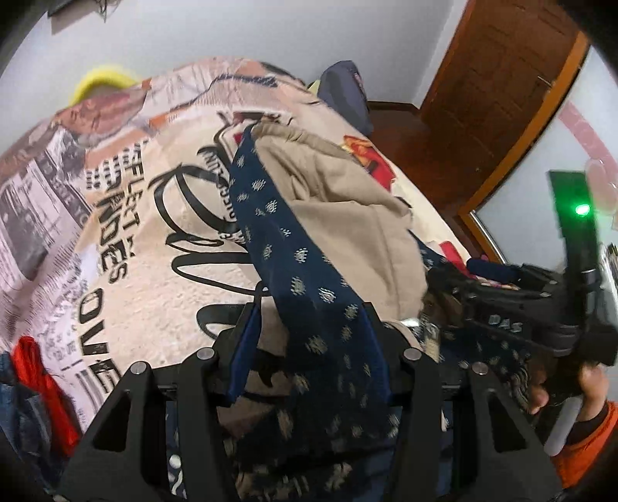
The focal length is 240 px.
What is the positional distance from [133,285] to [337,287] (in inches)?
5.77

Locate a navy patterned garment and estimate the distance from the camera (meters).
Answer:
[301,270], 0.136 meters

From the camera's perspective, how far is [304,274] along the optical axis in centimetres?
13.4

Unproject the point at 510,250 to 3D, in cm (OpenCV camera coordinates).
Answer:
(93.8, 0.7, 81.3)

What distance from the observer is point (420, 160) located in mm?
1249

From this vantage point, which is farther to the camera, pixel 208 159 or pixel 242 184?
pixel 208 159

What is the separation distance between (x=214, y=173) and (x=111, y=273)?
0.137 metres

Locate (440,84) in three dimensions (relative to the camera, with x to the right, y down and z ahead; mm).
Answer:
(969, -1222, 1244)

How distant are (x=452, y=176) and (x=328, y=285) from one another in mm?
1511

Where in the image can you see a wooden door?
(498, 77)

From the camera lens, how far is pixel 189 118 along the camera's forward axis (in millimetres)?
223

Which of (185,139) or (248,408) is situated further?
(185,139)

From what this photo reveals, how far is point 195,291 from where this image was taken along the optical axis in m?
0.146

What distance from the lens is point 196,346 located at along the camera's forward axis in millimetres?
129

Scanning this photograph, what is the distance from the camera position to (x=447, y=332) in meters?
0.169

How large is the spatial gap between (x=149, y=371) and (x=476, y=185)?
1.752m

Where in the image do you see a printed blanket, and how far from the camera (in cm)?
(135, 216), 18.6 cm

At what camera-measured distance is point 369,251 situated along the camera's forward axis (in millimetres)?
189

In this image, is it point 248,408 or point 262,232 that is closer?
point 248,408

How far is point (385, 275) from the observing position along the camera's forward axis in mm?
184
